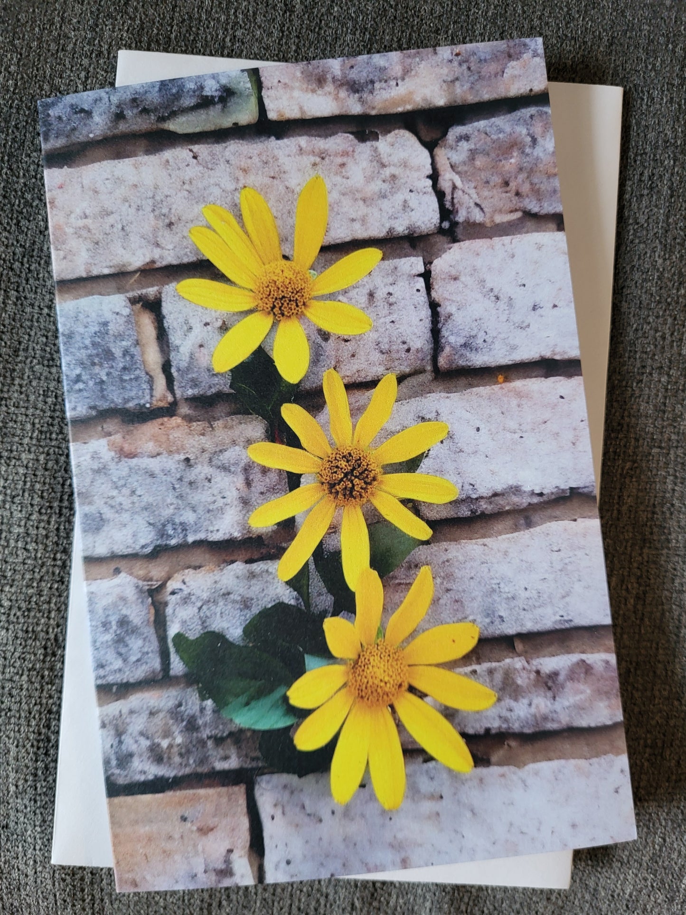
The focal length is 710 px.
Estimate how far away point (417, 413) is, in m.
0.168
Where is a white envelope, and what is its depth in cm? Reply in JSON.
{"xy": [590, 300], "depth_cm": 18.0}
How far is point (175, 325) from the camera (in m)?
0.168
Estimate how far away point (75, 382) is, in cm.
16.8
